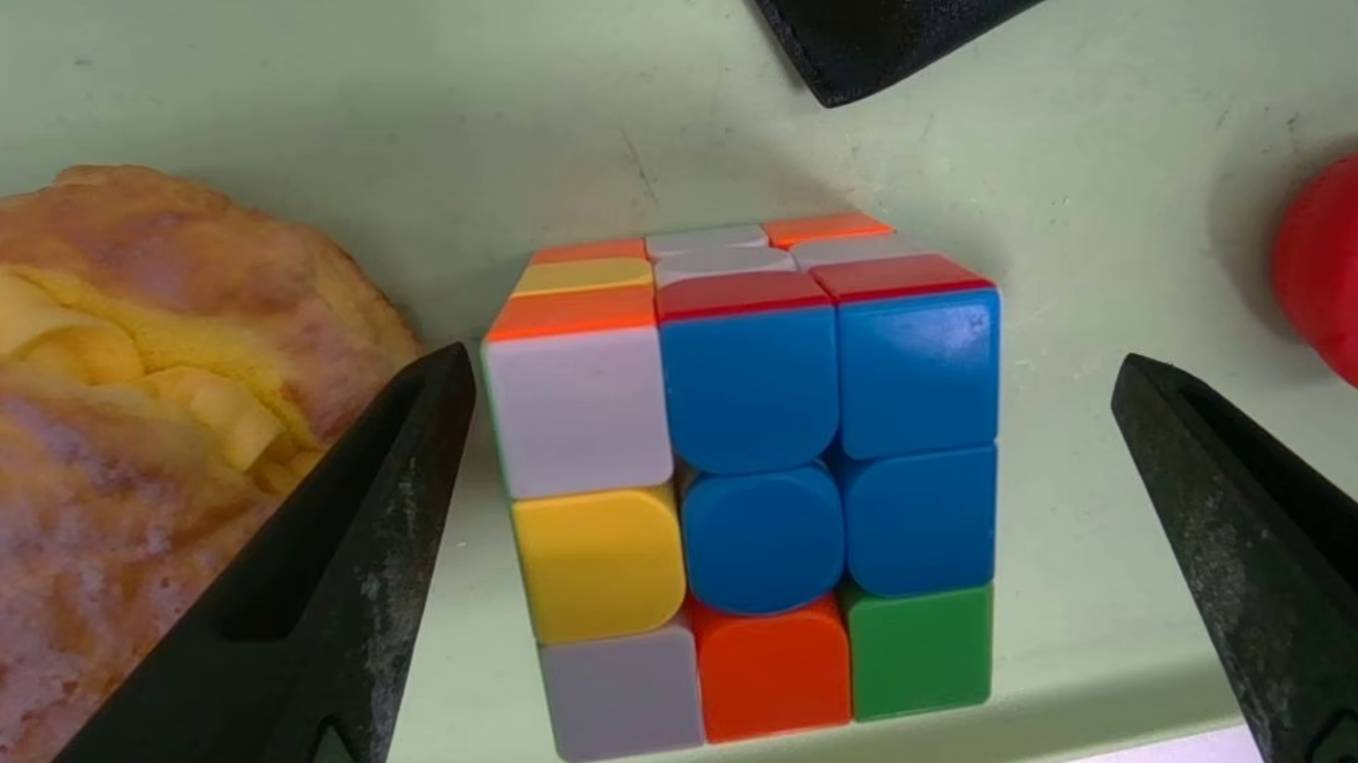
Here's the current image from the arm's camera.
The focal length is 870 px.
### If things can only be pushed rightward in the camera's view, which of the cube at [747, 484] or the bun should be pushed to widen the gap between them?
the cube

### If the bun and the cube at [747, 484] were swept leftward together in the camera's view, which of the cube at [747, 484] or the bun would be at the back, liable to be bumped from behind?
the cube

